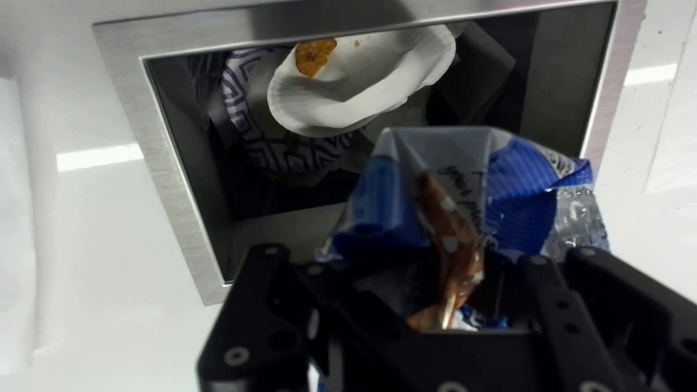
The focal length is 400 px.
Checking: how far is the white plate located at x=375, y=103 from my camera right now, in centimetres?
35.7 centimetres.
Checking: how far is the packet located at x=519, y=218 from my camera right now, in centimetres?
14.3 centimetres.
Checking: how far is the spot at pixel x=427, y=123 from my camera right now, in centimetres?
47.1 centimetres.
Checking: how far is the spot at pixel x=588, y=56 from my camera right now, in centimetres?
24.4 centimetres.
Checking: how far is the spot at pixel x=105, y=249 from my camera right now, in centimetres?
25.0 centimetres.
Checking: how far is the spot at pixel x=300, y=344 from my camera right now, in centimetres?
9.3 centimetres.
